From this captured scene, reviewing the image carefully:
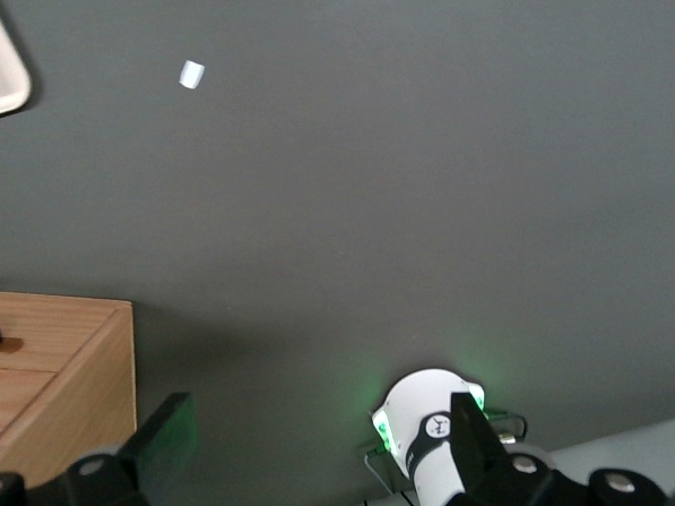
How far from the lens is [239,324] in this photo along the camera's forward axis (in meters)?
0.647

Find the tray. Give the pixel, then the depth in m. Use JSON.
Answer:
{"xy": [0, 70], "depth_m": 0.498}

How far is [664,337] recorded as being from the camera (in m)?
0.737

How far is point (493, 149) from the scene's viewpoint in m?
0.589

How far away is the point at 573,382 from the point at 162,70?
799 mm

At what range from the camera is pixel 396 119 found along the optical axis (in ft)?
1.843

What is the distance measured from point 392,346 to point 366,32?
1.476 ft

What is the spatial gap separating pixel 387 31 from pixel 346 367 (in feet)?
1.587

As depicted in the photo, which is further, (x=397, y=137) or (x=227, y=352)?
(x=227, y=352)

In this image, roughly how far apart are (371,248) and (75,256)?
15.88 inches

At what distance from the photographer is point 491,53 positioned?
21.38 inches

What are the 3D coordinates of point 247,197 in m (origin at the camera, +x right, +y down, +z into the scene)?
(-0.120, -0.074, 0.580)

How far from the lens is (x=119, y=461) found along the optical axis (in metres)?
0.105

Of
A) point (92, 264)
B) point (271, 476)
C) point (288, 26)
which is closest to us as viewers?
point (288, 26)

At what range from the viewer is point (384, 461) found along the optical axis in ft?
2.533

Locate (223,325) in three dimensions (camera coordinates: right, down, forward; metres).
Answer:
(-0.168, 0.107, 0.646)

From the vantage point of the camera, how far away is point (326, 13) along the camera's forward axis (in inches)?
20.04

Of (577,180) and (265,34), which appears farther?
(577,180)
